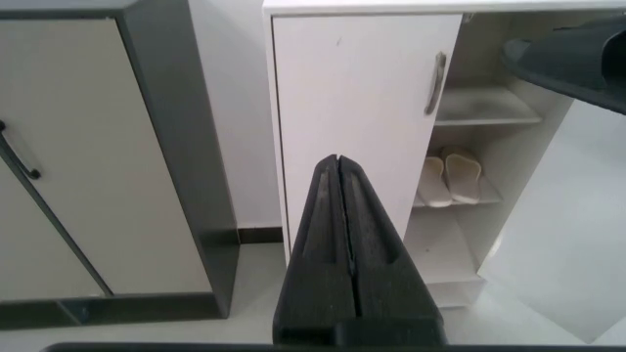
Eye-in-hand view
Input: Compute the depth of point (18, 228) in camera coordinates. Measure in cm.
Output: 59.9 cm.
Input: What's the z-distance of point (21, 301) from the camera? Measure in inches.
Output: 29.4 in.
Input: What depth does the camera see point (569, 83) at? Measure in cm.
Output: 34.7 cm.
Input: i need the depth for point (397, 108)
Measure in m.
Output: 0.483 m.
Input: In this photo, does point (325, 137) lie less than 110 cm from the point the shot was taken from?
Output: Yes.
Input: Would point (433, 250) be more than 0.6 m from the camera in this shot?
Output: Yes.
